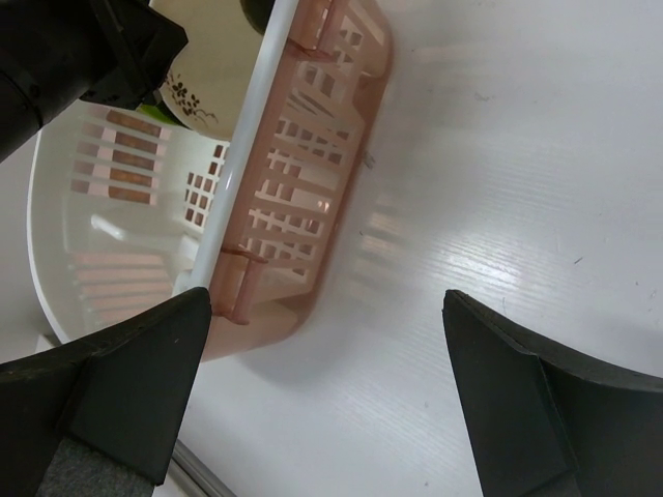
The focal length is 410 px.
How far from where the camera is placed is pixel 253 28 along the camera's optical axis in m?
0.370

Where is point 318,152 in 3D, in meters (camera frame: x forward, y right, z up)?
(0.323, -0.018, 0.074)

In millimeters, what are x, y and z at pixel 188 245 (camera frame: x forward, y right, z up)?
(474, -178, 0)

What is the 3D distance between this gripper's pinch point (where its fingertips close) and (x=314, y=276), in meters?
0.237

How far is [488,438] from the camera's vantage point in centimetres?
10.3

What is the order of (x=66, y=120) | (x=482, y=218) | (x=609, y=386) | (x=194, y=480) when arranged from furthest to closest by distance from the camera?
(x=194, y=480), (x=66, y=120), (x=482, y=218), (x=609, y=386)

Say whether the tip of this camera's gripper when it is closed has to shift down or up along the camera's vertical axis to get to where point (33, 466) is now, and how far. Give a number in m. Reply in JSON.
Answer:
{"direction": "down", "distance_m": 0.018}

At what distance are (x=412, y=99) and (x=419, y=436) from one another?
0.960 ft

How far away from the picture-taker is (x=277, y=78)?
249mm

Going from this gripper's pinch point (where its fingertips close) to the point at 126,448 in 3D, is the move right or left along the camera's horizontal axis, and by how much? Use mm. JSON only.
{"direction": "left", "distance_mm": 44}

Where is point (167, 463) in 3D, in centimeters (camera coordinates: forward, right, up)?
(11.4, -4.9, -6.2)

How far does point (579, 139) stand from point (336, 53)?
0.615ft

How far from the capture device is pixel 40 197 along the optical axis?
0.424m

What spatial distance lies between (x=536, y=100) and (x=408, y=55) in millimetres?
129

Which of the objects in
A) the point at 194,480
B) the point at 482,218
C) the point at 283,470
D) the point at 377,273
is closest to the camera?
the point at 482,218

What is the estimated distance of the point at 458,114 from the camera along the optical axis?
34.5 cm

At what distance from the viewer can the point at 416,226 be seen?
35.5 cm

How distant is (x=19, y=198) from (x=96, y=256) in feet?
1.119

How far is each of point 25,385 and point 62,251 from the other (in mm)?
435

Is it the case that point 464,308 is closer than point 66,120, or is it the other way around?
point 464,308

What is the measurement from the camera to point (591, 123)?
28.8cm

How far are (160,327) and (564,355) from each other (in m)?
0.098

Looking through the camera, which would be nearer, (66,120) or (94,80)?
(94,80)

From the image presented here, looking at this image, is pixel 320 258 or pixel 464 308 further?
pixel 320 258

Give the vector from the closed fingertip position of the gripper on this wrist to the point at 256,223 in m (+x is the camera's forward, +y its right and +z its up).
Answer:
(0.130, -0.052, 0.034)

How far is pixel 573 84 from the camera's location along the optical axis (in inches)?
11.70

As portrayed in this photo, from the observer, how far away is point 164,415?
11.2cm
